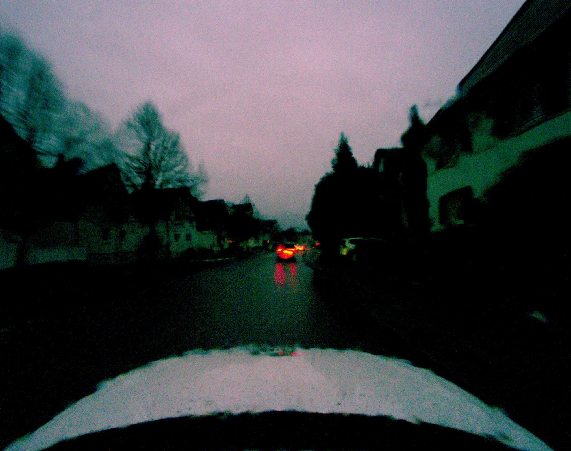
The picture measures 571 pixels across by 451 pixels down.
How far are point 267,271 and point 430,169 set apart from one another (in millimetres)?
10481

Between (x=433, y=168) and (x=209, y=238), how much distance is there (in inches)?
1671

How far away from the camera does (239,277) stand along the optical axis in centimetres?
1256

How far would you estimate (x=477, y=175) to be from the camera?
1231 cm

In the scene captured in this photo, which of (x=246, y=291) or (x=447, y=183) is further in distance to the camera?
(x=447, y=183)

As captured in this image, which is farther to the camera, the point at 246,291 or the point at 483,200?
the point at 246,291

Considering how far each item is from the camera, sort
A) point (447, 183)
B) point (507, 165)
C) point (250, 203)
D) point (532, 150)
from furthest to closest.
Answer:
point (250, 203)
point (447, 183)
point (507, 165)
point (532, 150)

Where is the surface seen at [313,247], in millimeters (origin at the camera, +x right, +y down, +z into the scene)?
(6448, 5366, 67914)

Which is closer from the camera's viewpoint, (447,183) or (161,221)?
(447,183)

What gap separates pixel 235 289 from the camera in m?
9.10

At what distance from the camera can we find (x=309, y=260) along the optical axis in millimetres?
22490

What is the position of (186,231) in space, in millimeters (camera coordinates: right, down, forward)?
(-14600, 914, 39979)

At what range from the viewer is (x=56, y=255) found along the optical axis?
54.0 ft

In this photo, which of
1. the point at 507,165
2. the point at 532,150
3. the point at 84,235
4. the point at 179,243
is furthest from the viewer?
the point at 179,243

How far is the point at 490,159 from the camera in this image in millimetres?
11605

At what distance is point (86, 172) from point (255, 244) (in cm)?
6862

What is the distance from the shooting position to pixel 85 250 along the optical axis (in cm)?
1910

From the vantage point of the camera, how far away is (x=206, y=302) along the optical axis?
704 centimetres

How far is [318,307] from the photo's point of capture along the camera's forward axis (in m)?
6.43

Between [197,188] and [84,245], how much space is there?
35.8ft

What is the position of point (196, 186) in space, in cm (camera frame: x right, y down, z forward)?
(-678, -288, 2080)

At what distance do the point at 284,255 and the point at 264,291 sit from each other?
1687 cm

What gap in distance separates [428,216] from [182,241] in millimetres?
31788
